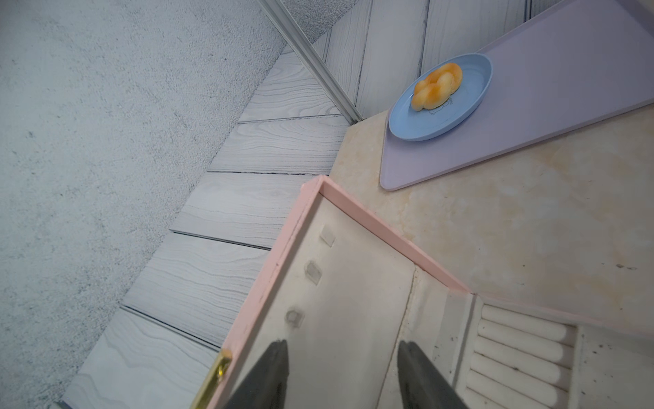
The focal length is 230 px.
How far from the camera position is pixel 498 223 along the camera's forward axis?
0.278m

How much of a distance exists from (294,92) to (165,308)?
20.30 inches

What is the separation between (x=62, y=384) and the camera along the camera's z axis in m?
0.351

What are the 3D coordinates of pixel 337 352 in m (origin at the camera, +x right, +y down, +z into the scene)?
(0.007, 0.091, 0.146)

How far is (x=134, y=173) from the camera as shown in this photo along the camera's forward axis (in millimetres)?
416

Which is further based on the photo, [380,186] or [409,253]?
[380,186]

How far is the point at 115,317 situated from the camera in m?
0.384

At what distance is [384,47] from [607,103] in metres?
0.424

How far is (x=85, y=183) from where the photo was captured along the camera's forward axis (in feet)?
1.229

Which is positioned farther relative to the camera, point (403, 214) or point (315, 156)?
point (315, 156)

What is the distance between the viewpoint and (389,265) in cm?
17.8

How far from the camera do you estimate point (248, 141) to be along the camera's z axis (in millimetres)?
521

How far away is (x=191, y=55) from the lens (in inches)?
19.71

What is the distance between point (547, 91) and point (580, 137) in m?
0.093

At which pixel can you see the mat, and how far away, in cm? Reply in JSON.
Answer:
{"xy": [568, 88], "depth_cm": 30.7}

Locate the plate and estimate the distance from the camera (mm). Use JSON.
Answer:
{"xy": [472, 102], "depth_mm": 391}

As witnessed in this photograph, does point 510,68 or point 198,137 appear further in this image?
point 198,137

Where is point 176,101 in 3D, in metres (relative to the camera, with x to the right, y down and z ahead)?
(-0.298, -0.189, 0.474)

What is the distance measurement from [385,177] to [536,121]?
0.749ft
